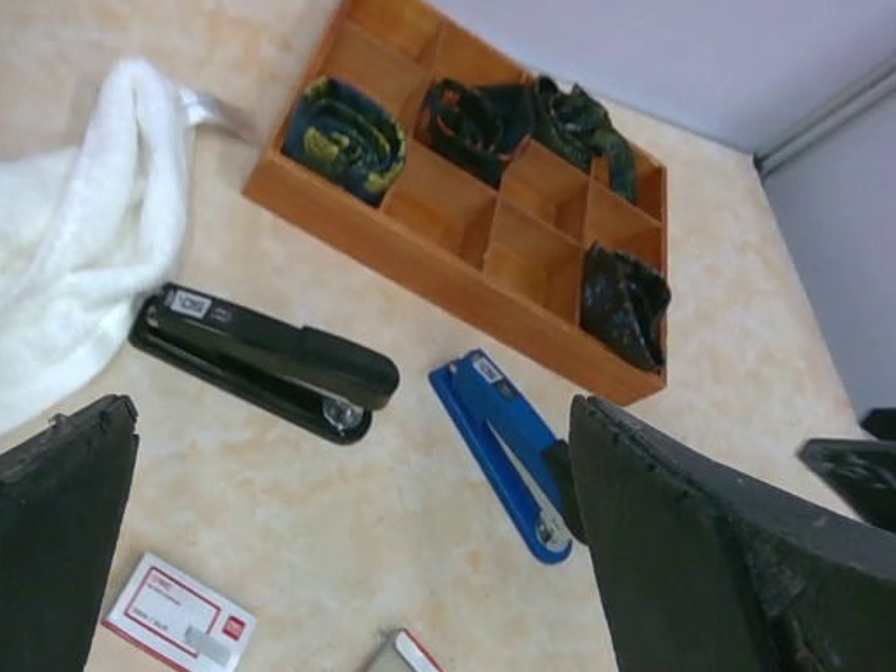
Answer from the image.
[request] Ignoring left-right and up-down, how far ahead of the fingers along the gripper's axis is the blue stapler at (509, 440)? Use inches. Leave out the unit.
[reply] 6.9
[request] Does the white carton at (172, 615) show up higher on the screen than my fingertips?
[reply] no
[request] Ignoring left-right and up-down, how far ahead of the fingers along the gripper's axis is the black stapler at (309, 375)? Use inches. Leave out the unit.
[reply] 6.6
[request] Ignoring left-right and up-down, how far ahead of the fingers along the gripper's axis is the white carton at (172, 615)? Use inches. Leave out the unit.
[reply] 1.7
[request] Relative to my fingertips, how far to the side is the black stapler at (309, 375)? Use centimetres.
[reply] left: 2.3
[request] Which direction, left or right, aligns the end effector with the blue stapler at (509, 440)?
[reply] right
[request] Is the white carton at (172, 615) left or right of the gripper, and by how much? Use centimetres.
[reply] left: 8.7
